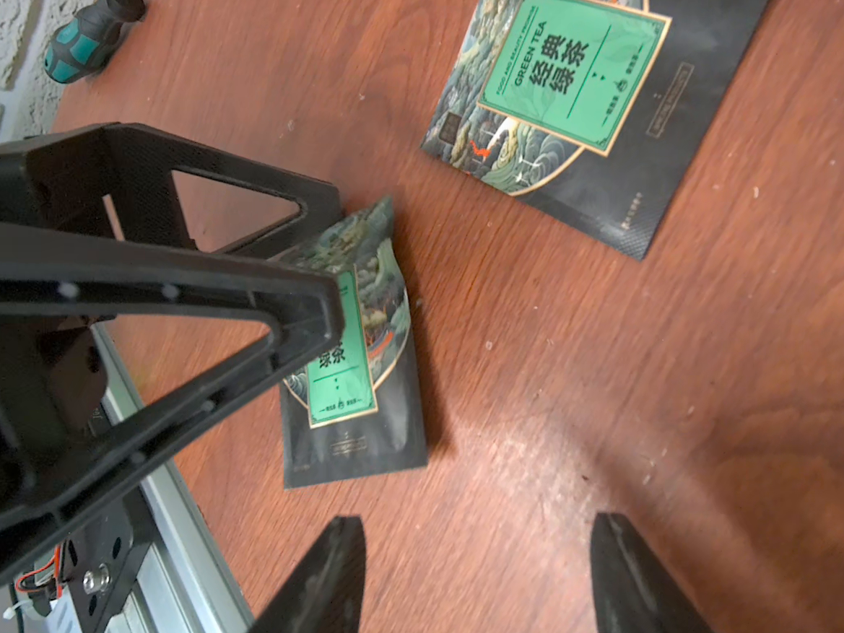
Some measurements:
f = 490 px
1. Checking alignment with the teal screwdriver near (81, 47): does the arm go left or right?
To center on the teal screwdriver near (81, 47), the arm must translate left.
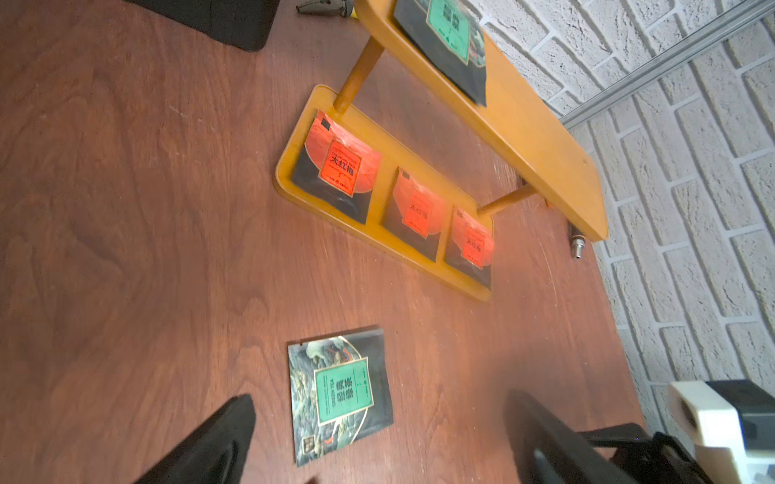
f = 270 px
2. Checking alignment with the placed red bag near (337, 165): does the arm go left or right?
To center on the placed red bag near (337, 165), the arm must translate left.
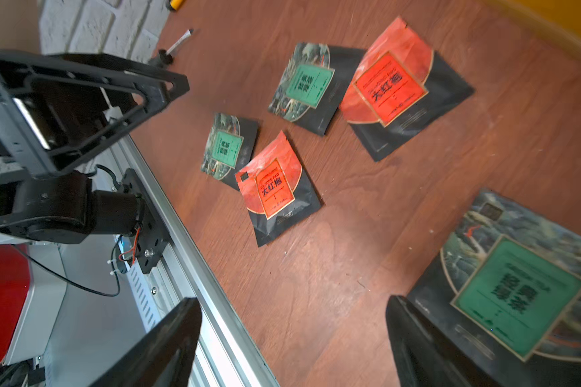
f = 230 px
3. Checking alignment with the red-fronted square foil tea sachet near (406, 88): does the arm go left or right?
To center on the red-fronted square foil tea sachet near (406, 88), the arm must translate right.
